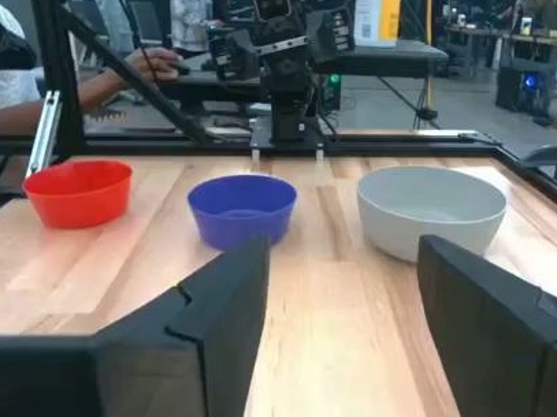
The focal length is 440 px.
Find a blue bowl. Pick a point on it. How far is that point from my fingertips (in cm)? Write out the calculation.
Where the fingertips would meet: pixel (354, 248), depth ≈ 10.9 cm
Blue bowl: pixel (240, 204), depth ≈ 54.6 cm
Ahead = object depth − fingertip depth = 54.6 − 10.9 = 43.7 cm
Right of the fingertips ≈ -9.8 cm
Down from the fingertips ≈ 2.1 cm
Total distance = √(ahead² + right² + down²) = √(43.7² + (-9.8)² + 2.1²) = 44.8 cm
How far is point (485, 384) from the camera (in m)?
0.074
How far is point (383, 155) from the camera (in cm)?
78.2
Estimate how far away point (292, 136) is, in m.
0.765
